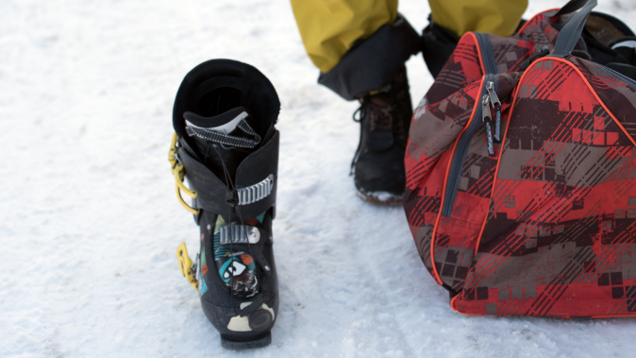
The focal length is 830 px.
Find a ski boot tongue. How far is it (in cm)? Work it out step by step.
Location: (223, 140)
Edges: (188, 111), (243, 157)
Apparent size = √((243 − 188)² + (157 − 111)²) = 72 px
Actual size ≈ 8.8 cm
Depth = focal length × actual size / apparent size = 830 × 8.8 / 72 = 101.4 cm
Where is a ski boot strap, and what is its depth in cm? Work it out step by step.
Location: (224, 192)
Edges: (175, 179), (276, 185)
Apparent size = √((276 − 175)² + (185 − 179)²) = 101 px
Actual size ≈ 12.7 cm
Depth = focal length × actual size / apparent size = 830 × 12.7 / 101 = 104.4 cm
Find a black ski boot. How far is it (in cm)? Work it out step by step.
Location: (230, 196)
Edges: (219, 60), (241, 349)
Apparent size = √((241 − 219)² + (349 − 60)²) = 290 px
Actual size ≈ 36.2 cm
Depth = focal length × actual size / apparent size = 830 × 36.2 / 290 = 103.6 cm
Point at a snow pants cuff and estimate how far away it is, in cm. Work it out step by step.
Location: (373, 60)
Edges: (332, 90), (416, 31)
Apparent size = √((416 − 332)² + (90 − 31)²) = 103 px
Actual size ≈ 15.0 cm
Depth = focal length × actual size / apparent size = 830 × 15.0 / 103 = 120.9 cm
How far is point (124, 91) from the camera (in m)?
1.54
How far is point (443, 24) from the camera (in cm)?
127.0
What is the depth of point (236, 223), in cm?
106.5
